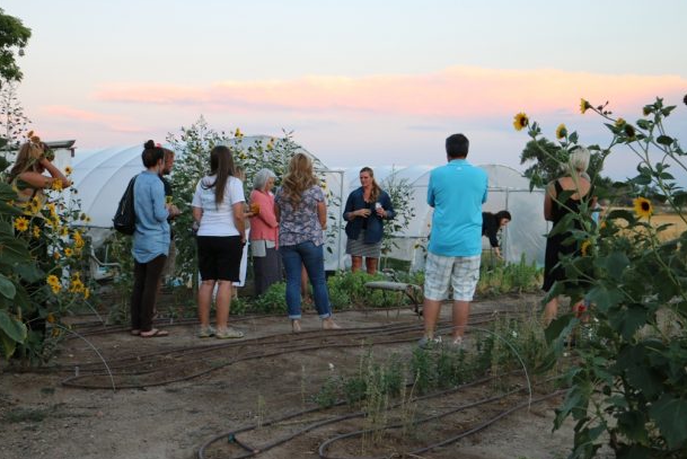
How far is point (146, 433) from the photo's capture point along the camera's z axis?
480 cm

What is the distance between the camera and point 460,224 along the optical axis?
698cm

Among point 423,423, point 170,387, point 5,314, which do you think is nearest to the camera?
point 5,314

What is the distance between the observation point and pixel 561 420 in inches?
134

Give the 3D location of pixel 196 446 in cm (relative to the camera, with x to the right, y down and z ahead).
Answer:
(-75, 111, 457)

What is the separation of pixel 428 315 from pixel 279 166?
4724 millimetres

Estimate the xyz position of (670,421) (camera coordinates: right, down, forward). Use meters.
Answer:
(1.09, 0.64, 2.97)

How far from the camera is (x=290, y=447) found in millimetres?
4511

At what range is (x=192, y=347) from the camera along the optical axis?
7.30m

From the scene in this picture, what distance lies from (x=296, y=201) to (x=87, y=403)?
298 cm

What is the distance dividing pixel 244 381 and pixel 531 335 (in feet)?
6.63

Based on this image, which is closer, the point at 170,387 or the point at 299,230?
the point at 170,387

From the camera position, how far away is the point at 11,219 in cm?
584

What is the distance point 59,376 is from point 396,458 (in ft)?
9.32

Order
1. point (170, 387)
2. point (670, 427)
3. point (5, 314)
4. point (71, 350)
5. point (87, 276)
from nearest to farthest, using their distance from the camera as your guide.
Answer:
point (670, 427)
point (5, 314)
point (170, 387)
point (71, 350)
point (87, 276)

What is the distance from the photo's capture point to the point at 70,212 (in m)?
8.22

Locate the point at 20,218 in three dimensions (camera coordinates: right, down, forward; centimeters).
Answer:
(-205, -7, 566)

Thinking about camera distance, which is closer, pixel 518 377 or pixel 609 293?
pixel 609 293

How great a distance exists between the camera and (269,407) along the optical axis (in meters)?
5.36

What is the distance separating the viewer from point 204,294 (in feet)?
25.5

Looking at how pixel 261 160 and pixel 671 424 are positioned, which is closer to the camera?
pixel 671 424

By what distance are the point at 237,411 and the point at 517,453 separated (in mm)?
1707

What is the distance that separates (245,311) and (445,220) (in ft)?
11.1
